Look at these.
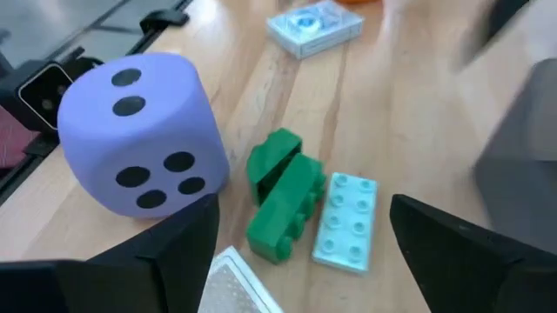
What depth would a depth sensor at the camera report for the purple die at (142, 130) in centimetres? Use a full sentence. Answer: In this image, the depth of the purple die at (142, 130) is roughly 14.1 cm.
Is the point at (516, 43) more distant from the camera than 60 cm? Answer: No.
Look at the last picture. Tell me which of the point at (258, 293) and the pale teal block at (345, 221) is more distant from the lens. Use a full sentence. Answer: Of the point at (258, 293) and the pale teal block at (345, 221), the one sitting further away is the pale teal block at (345, 221).
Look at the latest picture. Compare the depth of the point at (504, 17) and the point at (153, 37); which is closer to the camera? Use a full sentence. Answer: Of the point at (504, 17) and the point at (153, 37), nearest the camera position is the point at (504, 17).
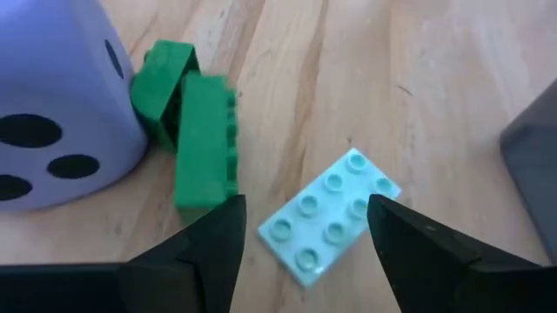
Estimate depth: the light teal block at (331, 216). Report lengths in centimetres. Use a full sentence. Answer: From the lens, the light teal block at (331, 216) is about 12.9 cm away.
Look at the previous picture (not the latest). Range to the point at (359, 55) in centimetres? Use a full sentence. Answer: From where the picture was taken, the point at (359, 55) is about 30.7 cm away.
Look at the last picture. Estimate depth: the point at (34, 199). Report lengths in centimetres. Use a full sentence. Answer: From the lens, the point at (34, 199) is about 11.7 cm away.
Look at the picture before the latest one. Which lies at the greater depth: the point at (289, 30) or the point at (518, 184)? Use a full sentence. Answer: As for the point at (289, 30) and the point at (518, 184), the farther away is the point at (289, 30).
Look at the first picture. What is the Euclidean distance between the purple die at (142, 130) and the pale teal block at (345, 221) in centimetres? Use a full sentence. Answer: As the crow flies, the purple die at (142, 130) to the pale teal block at (345, 221) is 13.1 cm.
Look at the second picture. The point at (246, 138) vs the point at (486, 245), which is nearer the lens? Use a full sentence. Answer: When the point at (246, 138) and the point at (486, 245) are compared by distance to the camera, the closer is the point at (486, 245).
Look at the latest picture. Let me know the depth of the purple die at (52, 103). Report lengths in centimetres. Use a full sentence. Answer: Seen from the camera, the purple die at (52, 103) lies at a depth of 8.6 cm.
